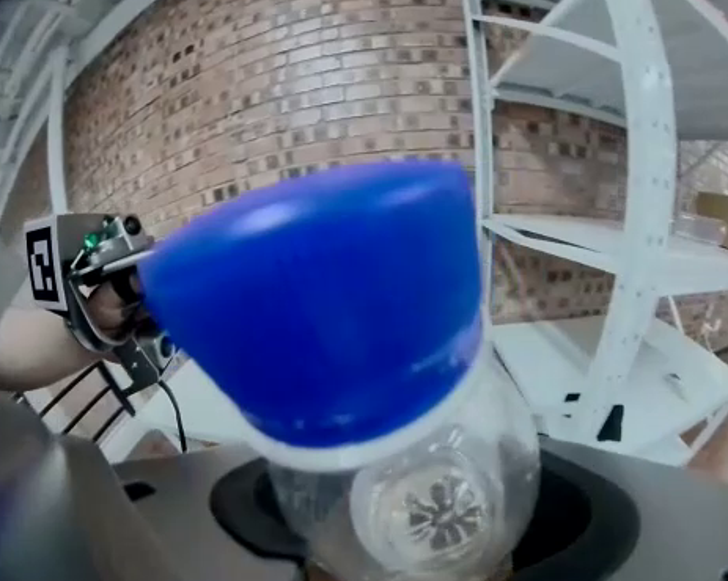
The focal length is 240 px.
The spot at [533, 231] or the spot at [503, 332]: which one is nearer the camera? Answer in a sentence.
Of the spot at [533, 231] and the spot at [503, 332], the camera is closer to the spot at [533, 231].

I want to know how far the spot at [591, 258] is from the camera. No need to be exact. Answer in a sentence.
The estimated depth of the spot at [591, 258] from the camera is 211 millimetres.

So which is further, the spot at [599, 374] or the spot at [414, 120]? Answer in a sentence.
Comparing the spot at [599, 374] with the spot at [414, 120], the object at greater depth is the spot at [414, 120].

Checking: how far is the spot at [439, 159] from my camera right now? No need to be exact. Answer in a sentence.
The spot at [439, 159] has a depth from the camera of 680 millimetres.

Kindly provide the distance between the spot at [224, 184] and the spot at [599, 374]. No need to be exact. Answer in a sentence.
The spot at [599, 374] lies at a distance from the spot at [224, 184] of about 1143 millimetres.

